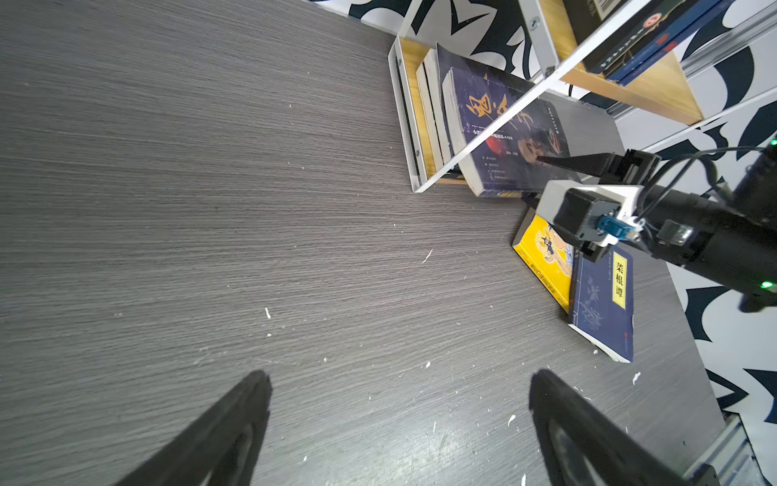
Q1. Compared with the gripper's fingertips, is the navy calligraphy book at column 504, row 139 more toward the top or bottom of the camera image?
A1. Top.

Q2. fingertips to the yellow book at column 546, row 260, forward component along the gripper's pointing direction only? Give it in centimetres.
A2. 29.6 centimetres.

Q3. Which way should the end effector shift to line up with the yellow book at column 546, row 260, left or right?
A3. Right.

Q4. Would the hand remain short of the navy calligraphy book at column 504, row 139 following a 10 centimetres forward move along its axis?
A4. Yes.

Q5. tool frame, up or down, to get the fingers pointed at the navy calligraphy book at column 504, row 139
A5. Up.

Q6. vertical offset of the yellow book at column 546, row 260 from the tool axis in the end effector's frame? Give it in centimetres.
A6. Down 13.9 centimetres.

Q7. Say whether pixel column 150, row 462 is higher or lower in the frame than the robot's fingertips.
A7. Lower.

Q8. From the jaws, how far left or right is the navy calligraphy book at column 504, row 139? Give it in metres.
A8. Right 0.136 metres.

